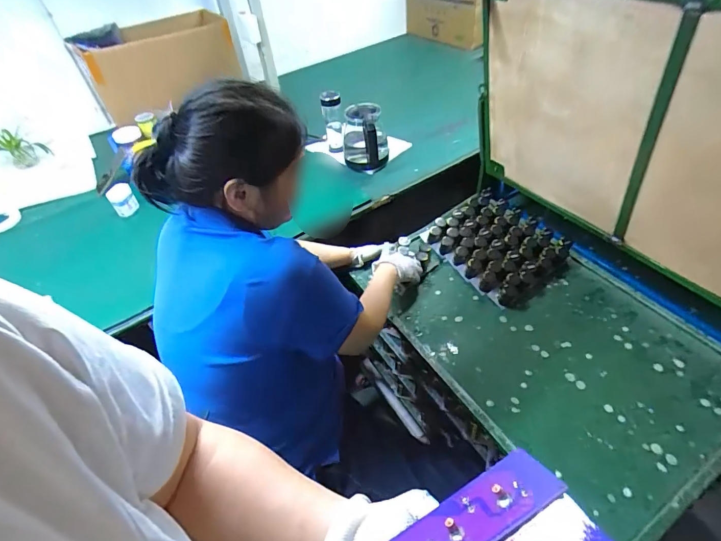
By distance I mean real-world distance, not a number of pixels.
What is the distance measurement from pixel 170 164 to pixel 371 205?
64.4 centimetres

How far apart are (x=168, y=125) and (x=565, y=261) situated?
0.990 m

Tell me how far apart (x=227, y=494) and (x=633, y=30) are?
95.2 cm

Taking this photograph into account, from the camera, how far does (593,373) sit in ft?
2.863

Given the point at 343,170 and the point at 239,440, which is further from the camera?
the point at 343,170

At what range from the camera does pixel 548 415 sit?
806mm

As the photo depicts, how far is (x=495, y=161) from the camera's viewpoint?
1208 mm

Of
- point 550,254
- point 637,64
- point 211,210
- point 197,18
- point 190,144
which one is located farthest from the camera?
point 197,18

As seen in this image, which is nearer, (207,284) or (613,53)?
(207,284)

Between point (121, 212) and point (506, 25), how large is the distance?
1.161 m

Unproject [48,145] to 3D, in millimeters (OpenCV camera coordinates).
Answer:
(-1232, -493, 1572)

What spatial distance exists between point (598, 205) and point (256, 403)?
97.5 centimetres

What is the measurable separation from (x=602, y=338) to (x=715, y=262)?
0.282 meters

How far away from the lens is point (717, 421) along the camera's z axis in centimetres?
77.3

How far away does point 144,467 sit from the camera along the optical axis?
221mm

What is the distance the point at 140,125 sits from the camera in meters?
1.504

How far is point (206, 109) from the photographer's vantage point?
53.3cm

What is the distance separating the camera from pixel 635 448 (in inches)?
29.78

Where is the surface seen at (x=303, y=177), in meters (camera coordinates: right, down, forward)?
(-0.161, -0.262, 1.125)

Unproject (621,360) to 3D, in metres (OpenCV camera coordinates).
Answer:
(0.585, 0.202, 0.892)

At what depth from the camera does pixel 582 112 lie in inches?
35.26

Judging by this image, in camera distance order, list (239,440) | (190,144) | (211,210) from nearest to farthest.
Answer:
(239,440)
(190,144)
(211,210)

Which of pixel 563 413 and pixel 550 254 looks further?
pixel 550 254
